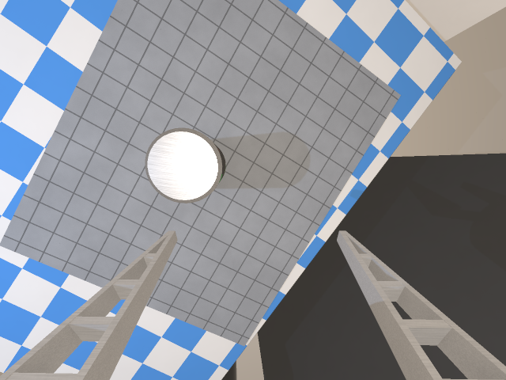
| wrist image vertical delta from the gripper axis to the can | 0.021 metres up |
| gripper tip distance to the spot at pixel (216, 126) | 0.212 metres |
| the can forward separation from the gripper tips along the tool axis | 0.075 metres |
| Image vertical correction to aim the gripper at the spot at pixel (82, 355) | Down |
